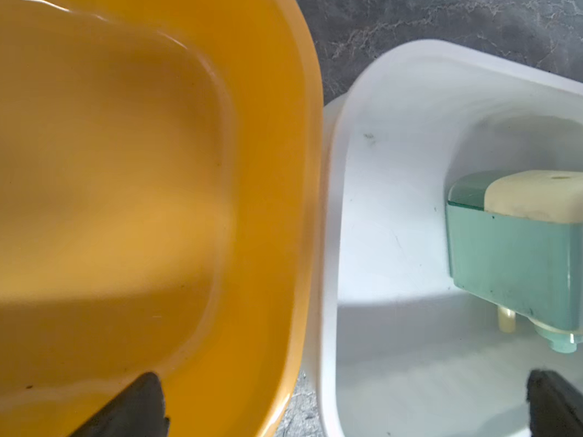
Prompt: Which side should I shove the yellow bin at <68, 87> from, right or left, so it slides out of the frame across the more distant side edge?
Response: left

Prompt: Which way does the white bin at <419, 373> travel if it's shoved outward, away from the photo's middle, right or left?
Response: right

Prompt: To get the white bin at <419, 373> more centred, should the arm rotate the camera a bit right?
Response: yes

